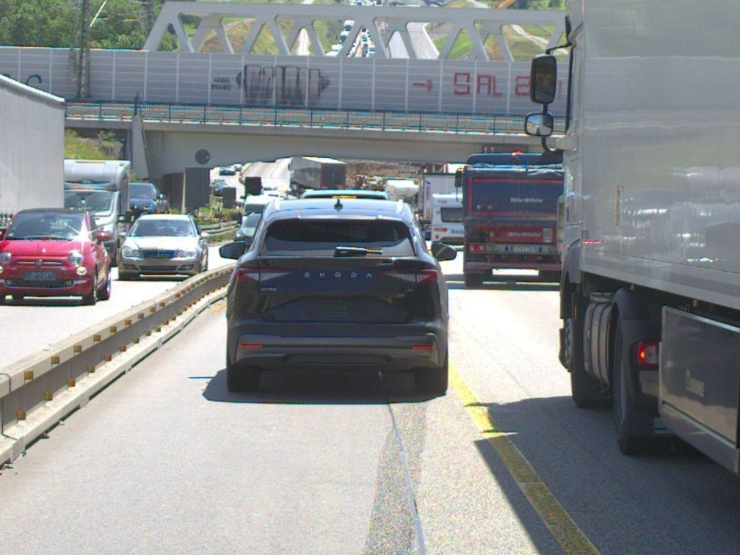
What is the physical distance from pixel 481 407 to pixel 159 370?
465cm

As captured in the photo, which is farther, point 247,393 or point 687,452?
point 247,393

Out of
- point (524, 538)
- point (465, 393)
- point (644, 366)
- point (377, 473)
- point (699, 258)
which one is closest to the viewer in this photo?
point (524, 538)

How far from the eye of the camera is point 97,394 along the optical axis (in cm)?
1867

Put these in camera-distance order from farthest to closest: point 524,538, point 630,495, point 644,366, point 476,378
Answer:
1. point 476,378
2. point 644,366
3. point 630,495
4. point 524,538

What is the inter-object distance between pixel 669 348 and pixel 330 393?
20.3 feet

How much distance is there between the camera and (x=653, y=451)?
1521 cm

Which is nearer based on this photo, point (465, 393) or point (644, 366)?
point (644, 366)

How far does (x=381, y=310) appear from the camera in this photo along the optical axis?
63.6ft

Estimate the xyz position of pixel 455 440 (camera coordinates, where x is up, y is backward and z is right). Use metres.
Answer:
(-1.08, -16.79, 0.57)

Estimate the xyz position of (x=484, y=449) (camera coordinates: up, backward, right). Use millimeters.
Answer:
(-1100, -16233, 739)

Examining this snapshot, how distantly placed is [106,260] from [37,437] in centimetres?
2408

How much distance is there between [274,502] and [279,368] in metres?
6.47

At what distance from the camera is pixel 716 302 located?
1220 cm

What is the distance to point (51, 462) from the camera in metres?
15.0

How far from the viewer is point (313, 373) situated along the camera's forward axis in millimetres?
19674

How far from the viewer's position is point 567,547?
37.7ft

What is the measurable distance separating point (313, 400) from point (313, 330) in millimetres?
732

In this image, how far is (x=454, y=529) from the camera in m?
12.1

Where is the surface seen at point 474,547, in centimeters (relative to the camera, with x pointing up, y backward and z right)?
(-122, -1146, 48)

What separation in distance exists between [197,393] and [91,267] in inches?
773

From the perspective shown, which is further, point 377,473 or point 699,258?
point 377,473

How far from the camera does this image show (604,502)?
13.3m
